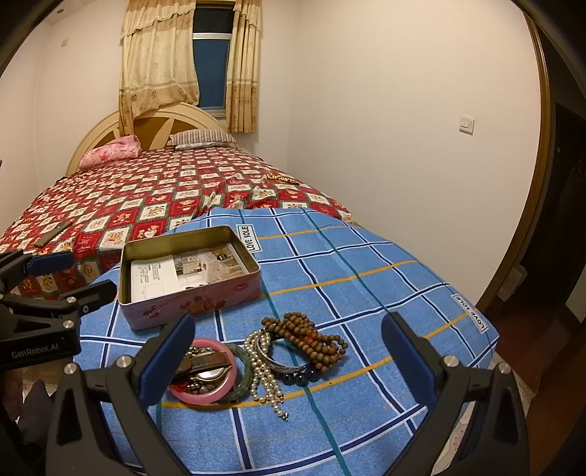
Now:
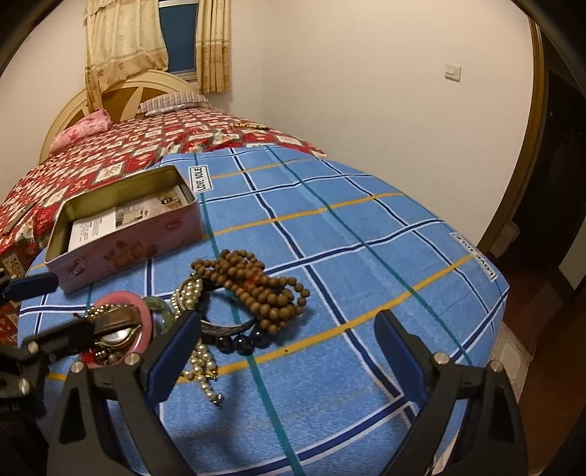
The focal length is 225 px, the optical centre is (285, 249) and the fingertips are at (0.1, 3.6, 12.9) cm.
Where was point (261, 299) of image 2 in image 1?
[317, 349]
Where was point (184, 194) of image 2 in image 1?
[238, 254]
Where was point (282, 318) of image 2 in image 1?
[331, 362]
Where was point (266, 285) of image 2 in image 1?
[320, 340]
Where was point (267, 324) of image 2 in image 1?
[320, 366]
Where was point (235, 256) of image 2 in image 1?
[296, 318]
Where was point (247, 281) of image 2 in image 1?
[307, 337]
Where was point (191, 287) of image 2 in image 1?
[264, 338]
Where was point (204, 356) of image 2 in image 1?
[275, 387]
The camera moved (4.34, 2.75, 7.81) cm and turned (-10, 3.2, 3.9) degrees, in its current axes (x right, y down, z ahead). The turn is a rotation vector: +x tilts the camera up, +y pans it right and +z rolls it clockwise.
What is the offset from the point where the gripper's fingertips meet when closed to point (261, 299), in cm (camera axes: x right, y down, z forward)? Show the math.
Match in image 1: (317, 349)
Lens distortion: too large to triangulate
Depth by eye ≈ 15.1 cm
Right of the camera = (x − centre x) × depth ÷ focal length = (261 − 285) × 15.1 ÷ 225 = -1.6 cm
Down from the camera = (y − centre y) × depth ÷ focal length = (299 − 249) × 15.1 ÷ 225 = 3.4 cm
Offset = (right, down, depth) − fingertips = (-1.6, 3.4, 15.1) − (0.1, 3.6, 12.9) = (-1.7, -0.2, 2.2) cm
Between the fingers? no
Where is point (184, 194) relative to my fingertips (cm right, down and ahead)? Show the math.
Match in image 1: (238, 254)
Lens distortion: too large to triangulate
Depth by eye ≈ 30.1 cm
Right of the camera ≈ -15.0 cm
Down from the camera ≈ -8.2 cm
Offset = (right, down, depth) − fingertips = (-15.0, -8.2, 30.1) − (0.1, 3.6, 12.9) = (-15.1, -11.8, 17.2) cm
Between the fingers? no
